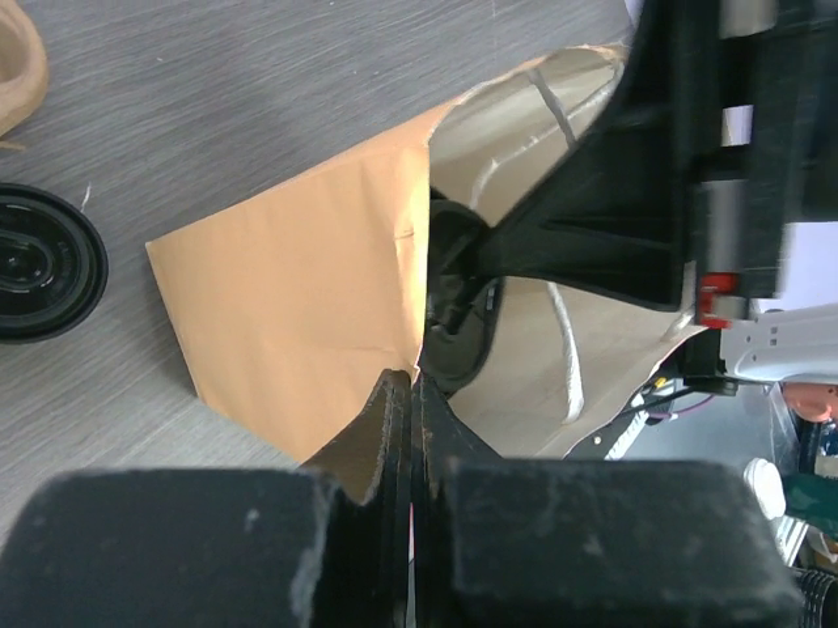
Does the hand's line of travel pass the cup located at (x=458, y=327) at a distance of 30 millimetres or less? Write 1 for yes and 0 for no.
Answer:
0
The gripper tips — how far from the bag located at (x=295, y=281) (mm)?
Answer:
54 millimetres
How far must the end effector move forward until its tips are level with the cup located at (x=458, y=327) (mm)?
Answer:
50 millimetres
